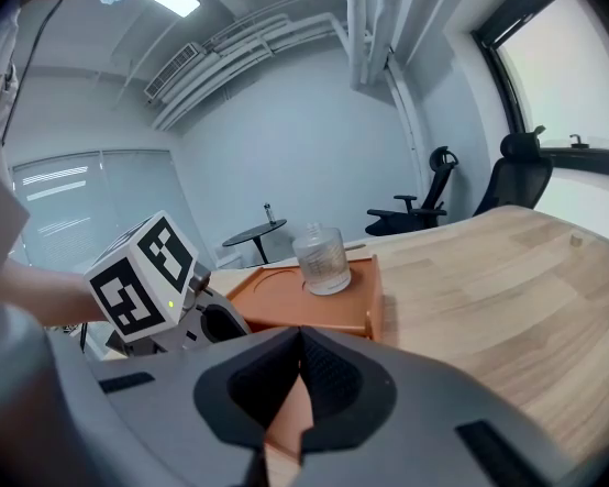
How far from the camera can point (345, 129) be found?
1681 millimetres

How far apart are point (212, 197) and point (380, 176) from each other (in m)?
2.372

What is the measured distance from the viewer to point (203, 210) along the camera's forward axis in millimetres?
2423

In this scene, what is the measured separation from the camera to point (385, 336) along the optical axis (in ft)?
0.655

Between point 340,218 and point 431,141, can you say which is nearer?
point 431,141

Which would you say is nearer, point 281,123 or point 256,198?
point 281,123

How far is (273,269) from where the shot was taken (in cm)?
35.2

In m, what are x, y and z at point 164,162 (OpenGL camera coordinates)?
(-2.136, 1.256, -1.927)

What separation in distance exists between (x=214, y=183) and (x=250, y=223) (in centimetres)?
84.1

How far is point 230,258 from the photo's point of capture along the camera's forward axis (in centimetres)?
231.1

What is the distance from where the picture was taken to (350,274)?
228 millimetres

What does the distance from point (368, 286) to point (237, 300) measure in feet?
0.700

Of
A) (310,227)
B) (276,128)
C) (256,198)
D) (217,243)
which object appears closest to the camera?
(310,227)

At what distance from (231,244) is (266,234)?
81.4cm

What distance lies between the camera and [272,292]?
26.7 cm

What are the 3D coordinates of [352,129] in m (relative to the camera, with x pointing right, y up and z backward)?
(0.557, 1.315, -1.664)

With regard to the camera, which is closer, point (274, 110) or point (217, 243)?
point (274, 110)

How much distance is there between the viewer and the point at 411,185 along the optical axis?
170.7 centimetres

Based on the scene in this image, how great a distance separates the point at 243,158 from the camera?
204.2cm

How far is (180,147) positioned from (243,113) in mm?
1308

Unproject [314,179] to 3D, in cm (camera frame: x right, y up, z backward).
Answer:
(13.0, 78.2, -196.2)

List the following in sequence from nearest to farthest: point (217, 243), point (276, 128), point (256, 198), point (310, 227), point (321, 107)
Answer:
point (310, 227)
point (321, 107)
point (276, 128)
point (256, 198)
point (217, 243)

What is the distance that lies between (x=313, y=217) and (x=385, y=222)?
1.017 meters
